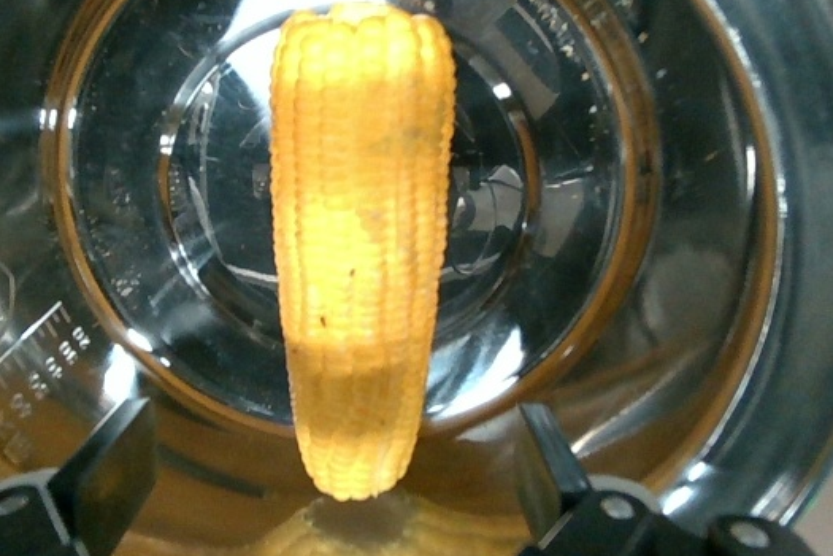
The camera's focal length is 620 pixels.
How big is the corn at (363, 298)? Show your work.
Physical span ≈ 14.9 cm
Edges: (363, 2), (363, 499)
Apparent span = 499 − 2 = 497 px
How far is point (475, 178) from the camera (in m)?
0.217
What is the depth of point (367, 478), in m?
0.189
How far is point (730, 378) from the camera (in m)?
0.152
